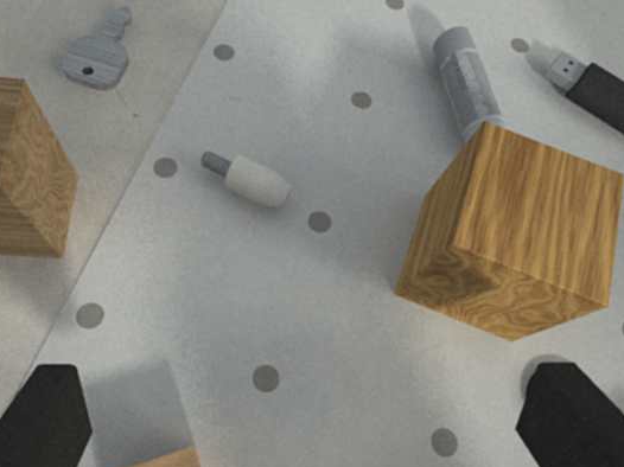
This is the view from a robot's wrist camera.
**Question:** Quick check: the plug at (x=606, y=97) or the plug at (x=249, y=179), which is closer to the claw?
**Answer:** The plug at (x=249, y=179)

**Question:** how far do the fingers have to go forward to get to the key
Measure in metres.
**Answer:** 0.106 m

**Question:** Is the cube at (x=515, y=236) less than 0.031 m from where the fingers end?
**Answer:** No

